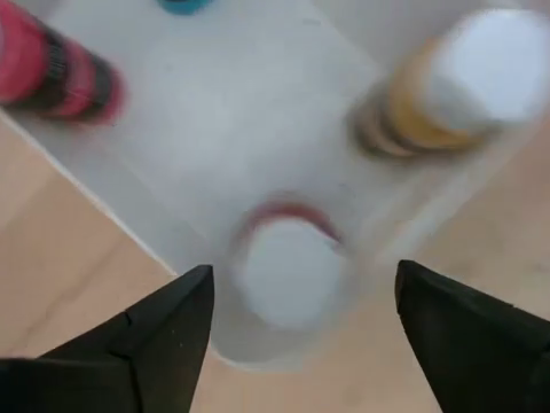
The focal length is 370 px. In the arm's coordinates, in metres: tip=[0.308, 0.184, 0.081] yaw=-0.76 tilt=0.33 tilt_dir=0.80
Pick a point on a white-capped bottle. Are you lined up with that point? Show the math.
White-capped bottle: pixel (289, 270)
Where the gripper would land: (297, 264)
Offset right in the image ≈ -0.003 m
Offset up in the image ≈ -0.003 m
Image right, in the arm's axes = (cos(yaw), sin(yaw)) = (cos(-0.76), sin(-0.76)) = (0.725, -0.689)
Image up, in the arm's axes = (-sin(yaw), cos(yaw)) = (0.689, 0.725)
Move = offset right × image right + offset up × image up = -0.003 × (0.725, -0.689) + (-0.003) × (0.689, 0.725) = (-0.004, 0.000) m
New position = tip + move = (0.308, 0.184) + (-0.004, 0.000) = (0.304, 0.184) m
Distance to move = √((-0.004)² + 0.000²) = 0.004 m
Lined up (within 0.02 m)? 0.004 < 0.02, so yes
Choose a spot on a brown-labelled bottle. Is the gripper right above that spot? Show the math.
Brown-labelled bottle: pixel (462, 98)
Where the gripper would land: (297, 264)
Offset right in the image ≈ 0.037 m
Offset up in the image ≈ 0.046 m
Image right, in the arm's axes = (cos(yaw), sin(yaw)) = (cos(-0.76), sin(-0.76)) = (0.725, -0.689)
Image up, in the arm's axes = (-sin(yaw), cos(yaw)) = (0.689, 0.725)
Move = offset right × image right + offset up × image up = 0.037 × (0.725, -0.689) + 0.046 × (0.689, 0.725) = (0.059, 0.008) m
New position = tip + move = (0.308, 0.184) + (0.059, 0.008) = (0.367, 0.192) m
Distance to move = √(0.059² + 0.008²) = 0.060 m
Lined up (within 0.02 m)? 0.060 ≥ 0.02, so no
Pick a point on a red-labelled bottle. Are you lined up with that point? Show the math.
Red-labelled bottle: pixel (8, 52)
Where the gripper would land: (297, 264)
Offset right in the image ≈ -0.091 m
Offset up in the image ≈ 0.068 m
Image right, in the arm's axes = (cos(yaw), sin(yaw)) = (cos(-0.76), sin(-0.76)) = (0.725, -0.689)
Image up, in the arm's axes = (-sin(yaw), cos(yaw)) = (0.689, 0.725)
Move = offset right × image right + offset up × image up = -0.091 × (0.725, -0.689) + 0.068 × (0.689, 0.725) = (-0.019, 0.112) m
New position = tip + move = (0.308, 0.184) + (-0.019, 0.112) = (0.289, 0.296) m
Distance to move = √((-0.019)² + 0.112²) = 0.114 m
Lined up (within 0.02 m)? 0.114 ≥ 0.02, so no
